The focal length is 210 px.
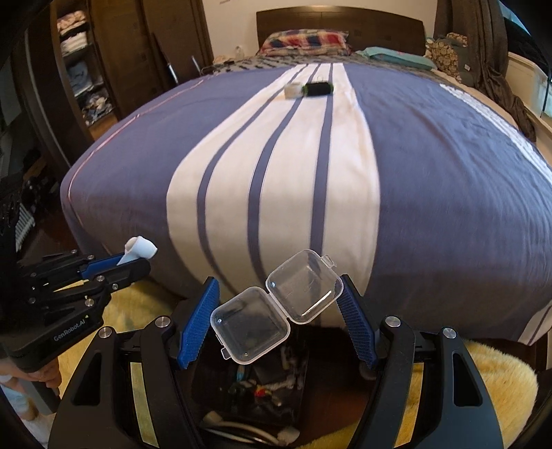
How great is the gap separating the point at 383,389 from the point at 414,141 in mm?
231

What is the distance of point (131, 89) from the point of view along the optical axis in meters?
1.00

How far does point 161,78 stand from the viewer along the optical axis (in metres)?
1.20

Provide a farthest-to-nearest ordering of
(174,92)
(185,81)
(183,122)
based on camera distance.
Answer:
(185,81) → (174,92) → (183,122)

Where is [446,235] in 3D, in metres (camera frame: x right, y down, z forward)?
(0.138, 0.006, 0.131)

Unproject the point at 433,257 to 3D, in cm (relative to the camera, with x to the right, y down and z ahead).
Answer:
(12.7, 2.4, 13.6)

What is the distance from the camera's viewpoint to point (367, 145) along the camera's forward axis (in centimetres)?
18.1

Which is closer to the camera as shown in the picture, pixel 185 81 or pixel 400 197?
pixel 400 197

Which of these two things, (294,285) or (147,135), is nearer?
(294,285)

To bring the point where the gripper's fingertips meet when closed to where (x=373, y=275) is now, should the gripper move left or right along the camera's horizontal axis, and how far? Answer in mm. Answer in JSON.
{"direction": "right", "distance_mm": 78}

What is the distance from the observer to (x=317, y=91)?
0.31 metres

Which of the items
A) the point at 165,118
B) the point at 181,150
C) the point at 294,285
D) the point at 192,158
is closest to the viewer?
the point at 294,285

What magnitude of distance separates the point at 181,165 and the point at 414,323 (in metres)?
0.31

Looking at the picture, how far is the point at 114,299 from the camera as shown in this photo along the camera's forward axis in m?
0.31

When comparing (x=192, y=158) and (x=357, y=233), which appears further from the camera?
(x=192, y=158)

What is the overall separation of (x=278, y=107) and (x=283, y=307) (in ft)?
0.99

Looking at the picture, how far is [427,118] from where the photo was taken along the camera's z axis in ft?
0.73

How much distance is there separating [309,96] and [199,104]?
0.815 ft

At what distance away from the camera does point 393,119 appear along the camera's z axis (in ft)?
0.73

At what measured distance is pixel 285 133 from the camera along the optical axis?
218 mm

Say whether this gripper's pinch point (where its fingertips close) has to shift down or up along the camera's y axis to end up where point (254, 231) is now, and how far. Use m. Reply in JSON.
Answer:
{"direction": "up", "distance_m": 0.033}

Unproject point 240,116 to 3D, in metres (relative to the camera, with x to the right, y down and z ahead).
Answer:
(-0.053, -0.169, 0.291)

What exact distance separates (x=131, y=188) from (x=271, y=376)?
1.697ft

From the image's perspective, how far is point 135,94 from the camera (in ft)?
3.47

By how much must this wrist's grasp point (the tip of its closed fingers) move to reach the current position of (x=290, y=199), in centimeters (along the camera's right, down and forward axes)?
(1.0, -5.8, 3.8)

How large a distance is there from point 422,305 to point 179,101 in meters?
0.70

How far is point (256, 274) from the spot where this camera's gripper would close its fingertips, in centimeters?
7.7
